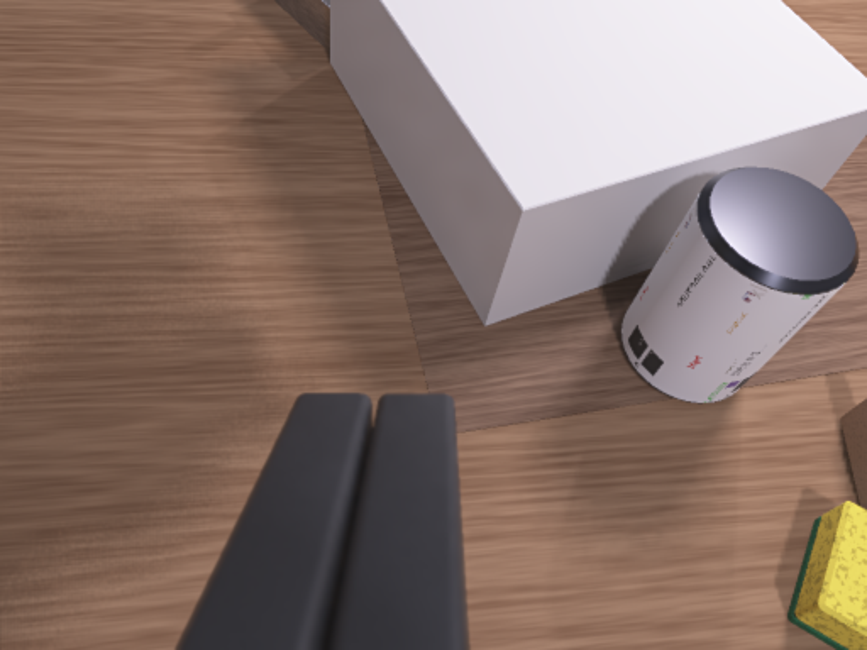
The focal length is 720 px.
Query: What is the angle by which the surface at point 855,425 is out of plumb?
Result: 0 degrees
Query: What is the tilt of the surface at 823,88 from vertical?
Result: 90 degrees
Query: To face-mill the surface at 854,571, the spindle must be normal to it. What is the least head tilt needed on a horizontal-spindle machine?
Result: 90 degrees
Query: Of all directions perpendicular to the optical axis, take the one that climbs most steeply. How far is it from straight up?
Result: 56 degrees
